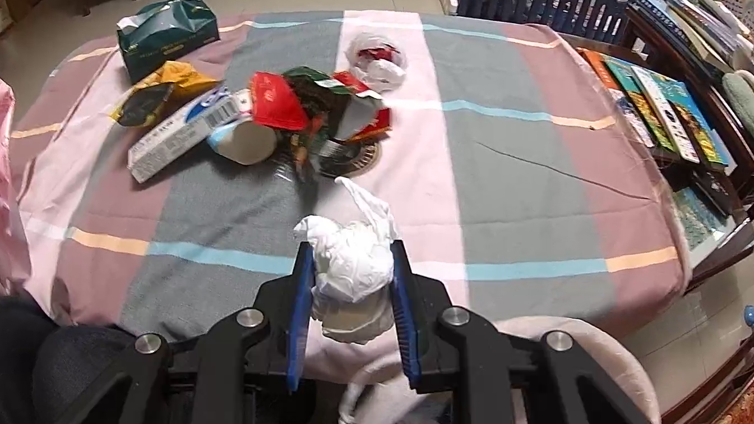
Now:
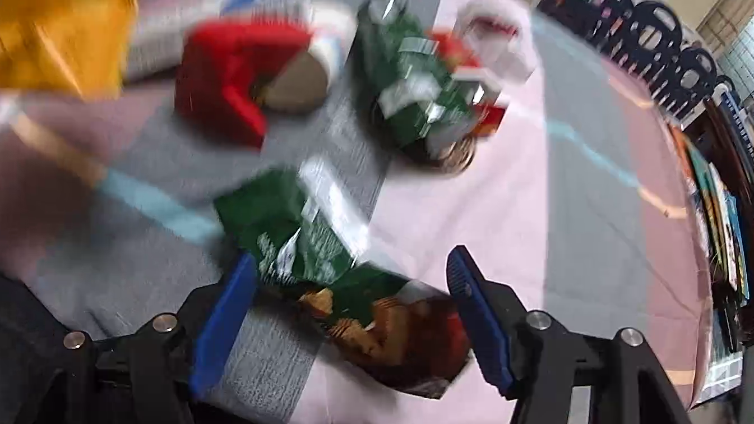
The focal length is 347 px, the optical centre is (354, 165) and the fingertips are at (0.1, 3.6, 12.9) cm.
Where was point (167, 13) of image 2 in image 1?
[151, 132]
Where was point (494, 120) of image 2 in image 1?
[384, 124]
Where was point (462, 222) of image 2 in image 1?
[380, 199]
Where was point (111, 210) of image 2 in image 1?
[158, 263]
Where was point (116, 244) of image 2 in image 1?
[168, 281]
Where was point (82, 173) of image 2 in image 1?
[130, 249]
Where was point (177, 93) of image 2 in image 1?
[176, 182]
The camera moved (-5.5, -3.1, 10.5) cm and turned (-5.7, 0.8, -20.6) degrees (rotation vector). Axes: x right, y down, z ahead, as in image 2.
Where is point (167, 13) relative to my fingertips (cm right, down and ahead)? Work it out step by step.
Match in image 1: (151, 132)
Lens distortion: too large to triangulate
Depth by eye ≈ 20.6 cm
Right of the camera ≈ -13.5 cm
Down from the camera ≈ -10.9 cm
From the fingertips = (right, down, depth) − fingertips = (-13.5, -10.9, 20.6) − (0.1, 3.6, 12.9) = (-13.6, -14.5, 7.7) cm
Is that point where the fingertips would close? no
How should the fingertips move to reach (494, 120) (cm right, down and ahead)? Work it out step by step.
Match in image 1: (384, 124)
Lens distortion: too large to triangulate
Depth by eye ≈ 24.5 cm
Right of the camera ≈ 10.6 cm
Down from the camera ≈ -3.3 cm
From the fingertips = (right, down, depth) − fingertips = (10.6, -3.3, 24.5) − (0.1, 3.6, 12.9) = (10.5, -6.9, 11.6) cm
Is that point where the fingertips would close? no
